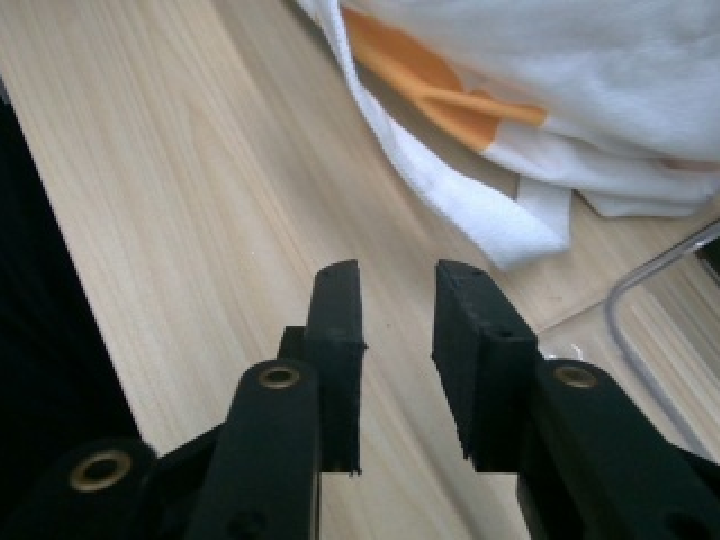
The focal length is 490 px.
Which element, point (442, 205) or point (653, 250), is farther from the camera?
point (653, 250)

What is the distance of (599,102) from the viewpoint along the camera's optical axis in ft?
0.52

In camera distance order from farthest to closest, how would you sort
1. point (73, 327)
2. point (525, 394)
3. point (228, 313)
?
point (73, 327), point (228, 313), point (525, 394)

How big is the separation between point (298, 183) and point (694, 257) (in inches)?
6.72

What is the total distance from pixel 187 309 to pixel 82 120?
10.0 cm

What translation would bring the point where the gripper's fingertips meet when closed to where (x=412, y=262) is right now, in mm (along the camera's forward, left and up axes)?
(86, -14, 10)

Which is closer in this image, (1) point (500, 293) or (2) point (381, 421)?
(1) point (500, 293)

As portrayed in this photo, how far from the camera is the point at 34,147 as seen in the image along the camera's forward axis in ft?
0.67

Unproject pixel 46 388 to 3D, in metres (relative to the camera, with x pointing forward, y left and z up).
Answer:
(0.245, 0.160, -0.060)

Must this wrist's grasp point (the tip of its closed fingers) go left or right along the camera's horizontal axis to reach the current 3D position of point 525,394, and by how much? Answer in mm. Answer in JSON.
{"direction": "right", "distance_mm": 18}

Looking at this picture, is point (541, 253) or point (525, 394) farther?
point (541, 253)

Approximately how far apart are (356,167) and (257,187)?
0.04 m

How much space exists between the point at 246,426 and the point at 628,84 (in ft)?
0.51

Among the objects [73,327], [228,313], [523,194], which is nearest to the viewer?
[228,313]

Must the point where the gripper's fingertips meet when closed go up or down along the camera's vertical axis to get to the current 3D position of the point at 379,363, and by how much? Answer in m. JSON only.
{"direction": "down", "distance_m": 0.029}

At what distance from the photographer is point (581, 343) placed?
0.628 feet

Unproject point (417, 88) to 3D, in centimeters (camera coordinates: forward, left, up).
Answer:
(17.7, -2.1, 6.6)

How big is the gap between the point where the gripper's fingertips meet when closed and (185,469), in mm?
61

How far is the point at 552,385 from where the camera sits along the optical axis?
0.228 ft

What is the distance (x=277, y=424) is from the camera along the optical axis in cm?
6.1

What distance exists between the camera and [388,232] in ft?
0.66

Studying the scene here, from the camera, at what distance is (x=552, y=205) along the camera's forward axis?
0.20 m

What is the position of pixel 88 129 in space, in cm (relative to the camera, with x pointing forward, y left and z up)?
(20.8, 11.7, 6.1)

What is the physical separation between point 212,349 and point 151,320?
2.6cm

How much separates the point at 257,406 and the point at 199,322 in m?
0.13

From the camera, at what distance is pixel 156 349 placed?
17.9 centimetres

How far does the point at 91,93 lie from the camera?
214 mm
